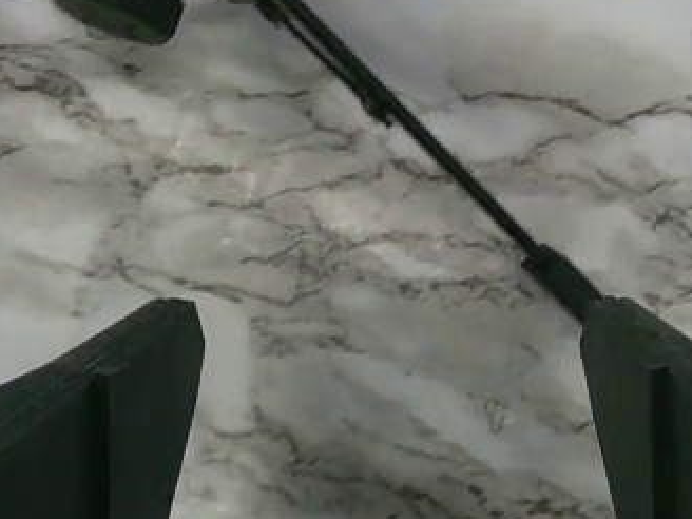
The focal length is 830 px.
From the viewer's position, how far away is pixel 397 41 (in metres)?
0.192

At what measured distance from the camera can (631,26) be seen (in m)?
0.182

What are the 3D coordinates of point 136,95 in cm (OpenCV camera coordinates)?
(-5.0, -3.9, 20.2)

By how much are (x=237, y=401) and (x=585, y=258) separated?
8.5cm

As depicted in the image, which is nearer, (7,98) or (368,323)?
(368,323)

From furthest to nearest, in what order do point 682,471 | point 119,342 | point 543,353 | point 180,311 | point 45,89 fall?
point 45,89, point 543,353, point 180,311, point 119,342, point 682,471

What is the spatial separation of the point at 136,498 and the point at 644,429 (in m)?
0.072

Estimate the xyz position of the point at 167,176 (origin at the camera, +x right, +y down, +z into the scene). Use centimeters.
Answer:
(-4.2, -2.0, 19.9)

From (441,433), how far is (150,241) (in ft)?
0.264

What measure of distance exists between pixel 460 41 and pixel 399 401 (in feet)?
0.274

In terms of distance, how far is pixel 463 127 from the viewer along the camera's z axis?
0.614ft

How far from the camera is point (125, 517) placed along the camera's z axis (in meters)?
0.118

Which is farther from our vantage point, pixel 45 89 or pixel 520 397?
pixel 45 89

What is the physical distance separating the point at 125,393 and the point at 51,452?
22mm

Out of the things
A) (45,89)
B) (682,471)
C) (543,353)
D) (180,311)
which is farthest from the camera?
(45,89)

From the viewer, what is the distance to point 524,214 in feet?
0.601

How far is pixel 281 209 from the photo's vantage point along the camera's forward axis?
0.194 m

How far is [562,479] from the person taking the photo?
178 millimetres

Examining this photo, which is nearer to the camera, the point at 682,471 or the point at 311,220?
the point at 682,471

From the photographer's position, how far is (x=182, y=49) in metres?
0.201

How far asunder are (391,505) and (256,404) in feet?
0.123

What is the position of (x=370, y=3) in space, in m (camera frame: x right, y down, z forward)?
(0.006, -0.061, 0.193)

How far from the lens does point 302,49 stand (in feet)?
0.642
